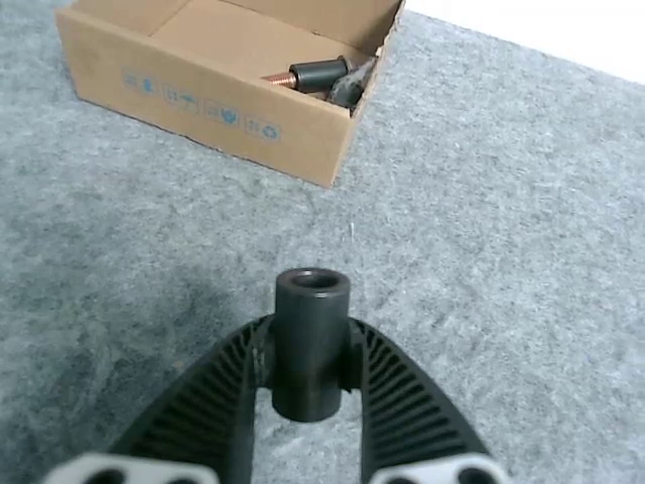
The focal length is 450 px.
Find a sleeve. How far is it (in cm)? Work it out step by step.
Position in the image: (309, 378)
Opposite edges: (306, 268), (310, 422)
Apparent size = sqrt((310 - 306)^2 + (422 - 268)^2) = 154 px
Actual size: about 4.0 cm
Distance = focal length * actual size / apparent size = 450 * 4.0 / 154 = 11.7 cm
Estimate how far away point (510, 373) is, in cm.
20.5
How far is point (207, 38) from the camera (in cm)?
31.1
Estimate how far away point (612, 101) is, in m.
0.370
